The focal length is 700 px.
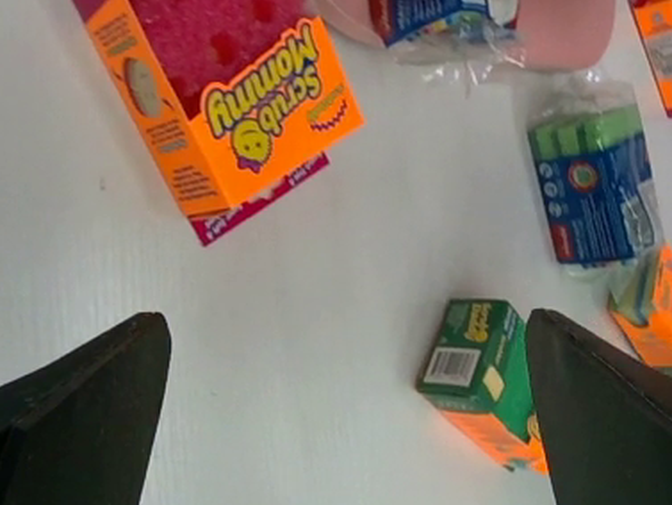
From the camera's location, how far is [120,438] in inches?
4.72

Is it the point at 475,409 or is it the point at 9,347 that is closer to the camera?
the point at 9,347

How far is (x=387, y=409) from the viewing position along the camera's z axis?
436 mm

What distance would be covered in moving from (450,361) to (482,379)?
0.027m

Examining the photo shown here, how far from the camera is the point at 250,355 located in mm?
369

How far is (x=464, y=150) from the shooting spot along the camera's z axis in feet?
1.653

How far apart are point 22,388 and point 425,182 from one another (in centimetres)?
39.1

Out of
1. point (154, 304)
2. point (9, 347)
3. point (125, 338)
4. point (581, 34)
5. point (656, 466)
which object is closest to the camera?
point (656, 466)

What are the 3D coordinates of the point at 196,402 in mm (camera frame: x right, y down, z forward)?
(-69, 74, 346)

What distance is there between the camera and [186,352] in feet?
1.128

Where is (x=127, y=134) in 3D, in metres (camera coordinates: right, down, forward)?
(-0.098, -0.056, 0.328)

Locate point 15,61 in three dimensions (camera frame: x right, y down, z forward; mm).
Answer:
(-137, -81, 295)

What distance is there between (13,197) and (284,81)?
0.136 metres

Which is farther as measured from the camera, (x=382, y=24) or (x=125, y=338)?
(x=382, y=24)

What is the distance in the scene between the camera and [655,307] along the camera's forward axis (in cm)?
60.2

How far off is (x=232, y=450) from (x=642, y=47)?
0.611 meters

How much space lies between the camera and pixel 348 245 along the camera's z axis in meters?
0.421

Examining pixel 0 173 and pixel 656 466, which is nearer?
pixel 656 466

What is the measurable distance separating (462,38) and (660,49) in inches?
17.96

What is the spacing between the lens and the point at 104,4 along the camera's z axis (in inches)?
11.72

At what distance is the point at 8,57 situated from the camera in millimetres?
293

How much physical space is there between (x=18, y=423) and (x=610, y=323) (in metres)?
0.624

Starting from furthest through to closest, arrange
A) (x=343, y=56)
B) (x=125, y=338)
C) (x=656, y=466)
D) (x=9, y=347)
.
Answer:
(x=343, y=56) → (x=9, y=347) → (x=125, y=338) → (x=656, y=466)
